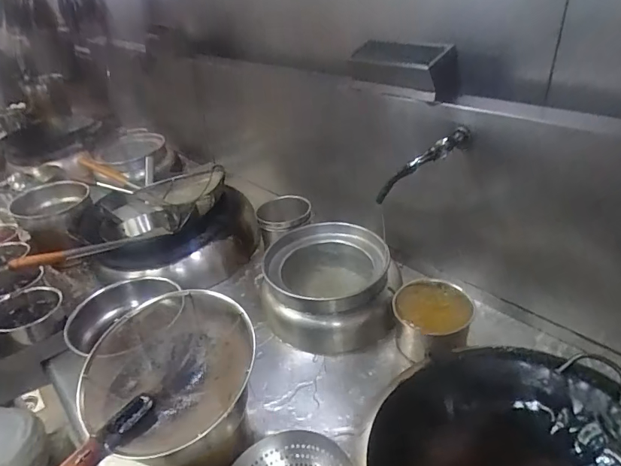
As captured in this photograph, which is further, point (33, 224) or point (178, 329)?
point (33, 224)

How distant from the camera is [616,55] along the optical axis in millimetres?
977

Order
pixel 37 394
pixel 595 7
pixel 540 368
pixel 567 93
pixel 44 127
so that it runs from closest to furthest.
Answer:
pixel 540 368 < pixel 595 7 < pixel 567 93 < pixel 37 394 < pixel 44 127

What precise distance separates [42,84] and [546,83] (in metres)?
2.13

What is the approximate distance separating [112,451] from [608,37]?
1.26 m

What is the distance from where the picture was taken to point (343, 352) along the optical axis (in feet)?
3.36

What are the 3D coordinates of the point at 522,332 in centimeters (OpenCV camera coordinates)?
(50.1, 23.6, 100.6)

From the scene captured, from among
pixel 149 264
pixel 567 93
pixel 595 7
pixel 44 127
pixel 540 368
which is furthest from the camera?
pixel 44 127

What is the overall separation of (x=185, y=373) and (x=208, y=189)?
2.403 ft

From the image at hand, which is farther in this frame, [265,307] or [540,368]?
[265,307]

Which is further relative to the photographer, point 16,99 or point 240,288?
point 16,99

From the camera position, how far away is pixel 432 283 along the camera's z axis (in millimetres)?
1018

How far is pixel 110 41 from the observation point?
6.701 feet

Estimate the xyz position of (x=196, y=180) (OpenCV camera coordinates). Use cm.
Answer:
(-36.4, -16.7, 136.1)

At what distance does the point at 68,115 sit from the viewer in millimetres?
2028

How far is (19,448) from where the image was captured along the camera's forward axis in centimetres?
109.1

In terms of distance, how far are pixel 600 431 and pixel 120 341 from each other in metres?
0.82

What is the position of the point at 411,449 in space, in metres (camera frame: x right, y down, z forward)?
(0.156, 0.334, 0.657)

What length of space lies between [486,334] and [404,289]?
0.23 metres

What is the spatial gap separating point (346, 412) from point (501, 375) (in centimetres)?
31.0

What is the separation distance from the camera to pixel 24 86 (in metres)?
2.14

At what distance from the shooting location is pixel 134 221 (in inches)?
48.50

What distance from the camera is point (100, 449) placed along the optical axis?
0.60 metres
